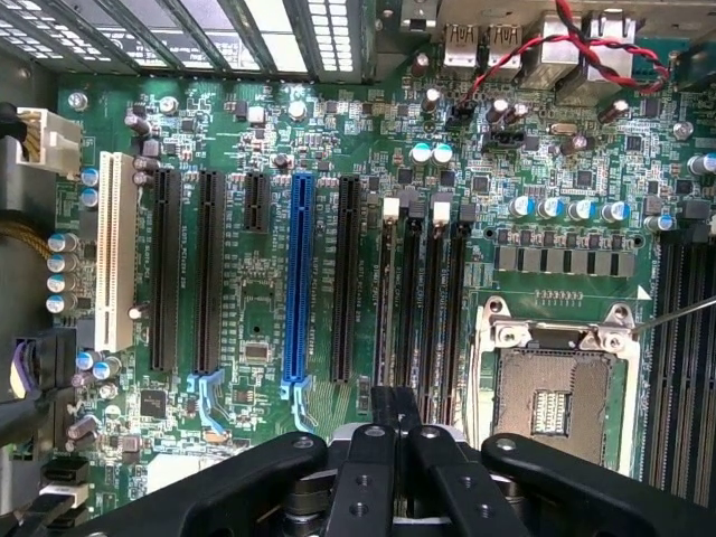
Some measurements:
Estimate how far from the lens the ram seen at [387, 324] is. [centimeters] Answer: approx. 19.8cm
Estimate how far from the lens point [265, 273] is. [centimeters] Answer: approx. 20.1cm
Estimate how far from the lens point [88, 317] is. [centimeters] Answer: approx. 20.3cm
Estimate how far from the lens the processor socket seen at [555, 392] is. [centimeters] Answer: approx. 19.8cm
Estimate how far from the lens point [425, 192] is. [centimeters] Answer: approx. 19.7cm
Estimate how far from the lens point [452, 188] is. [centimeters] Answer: approx. 19.7cm
